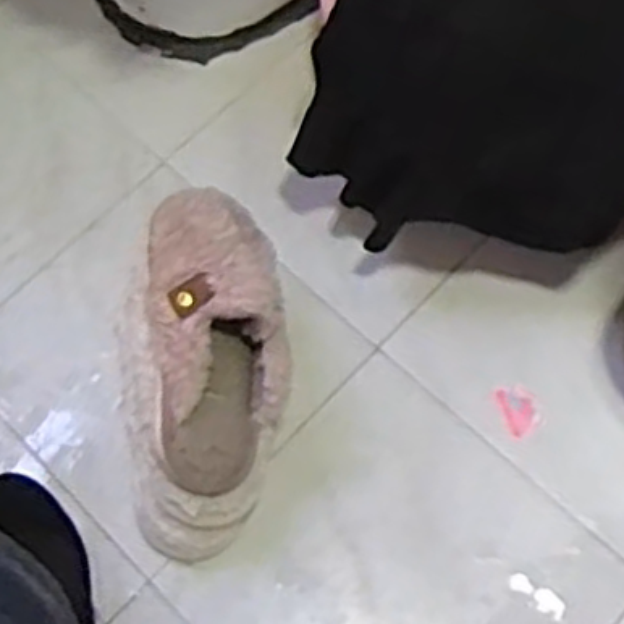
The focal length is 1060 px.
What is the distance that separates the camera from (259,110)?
111.8cm

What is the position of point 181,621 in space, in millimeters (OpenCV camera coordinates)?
(-111, 260, 925)

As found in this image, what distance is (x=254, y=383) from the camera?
0.882m

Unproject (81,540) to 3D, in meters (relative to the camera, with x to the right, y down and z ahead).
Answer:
(-0.203, 0.200, 0.944)

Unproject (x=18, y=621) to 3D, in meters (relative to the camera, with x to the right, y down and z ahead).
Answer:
(-0.141, 0.148, 0.517)

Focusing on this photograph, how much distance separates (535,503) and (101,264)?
1.508 feet

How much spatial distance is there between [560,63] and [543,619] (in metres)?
0.465

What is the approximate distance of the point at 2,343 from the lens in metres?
1.023

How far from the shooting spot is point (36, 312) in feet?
3.381

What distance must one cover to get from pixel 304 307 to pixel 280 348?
0.141 m

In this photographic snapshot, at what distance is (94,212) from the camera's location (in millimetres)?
1073

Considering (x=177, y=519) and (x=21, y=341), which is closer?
(x=177, y=519)

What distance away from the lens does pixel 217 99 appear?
1.122 m

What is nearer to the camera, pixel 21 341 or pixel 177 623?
pixel 177 623

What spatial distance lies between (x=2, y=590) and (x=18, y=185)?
64.1cm

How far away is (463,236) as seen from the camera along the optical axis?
1086 mm

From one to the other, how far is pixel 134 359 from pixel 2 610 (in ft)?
1.430

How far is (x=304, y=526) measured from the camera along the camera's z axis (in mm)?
958

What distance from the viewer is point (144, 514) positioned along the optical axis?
3.044ft

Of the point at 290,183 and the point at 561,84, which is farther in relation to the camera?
the point at 290,183

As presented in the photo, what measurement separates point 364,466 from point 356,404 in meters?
0.056
